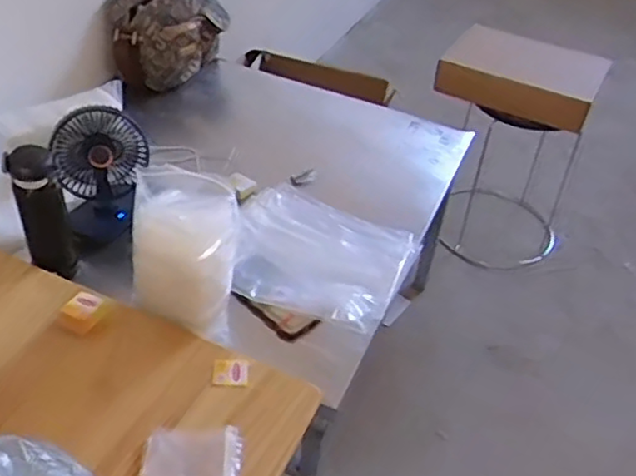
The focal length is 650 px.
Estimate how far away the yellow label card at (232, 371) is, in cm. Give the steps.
Endpoints: (212, 372), (248, 372)
True span ~ 4.6 cm
Span in pixels = 248 - 212 = 36 px
Depth = focal length * true span / span in pixels = 650 * 4.6 / 36 = 83.1 cm
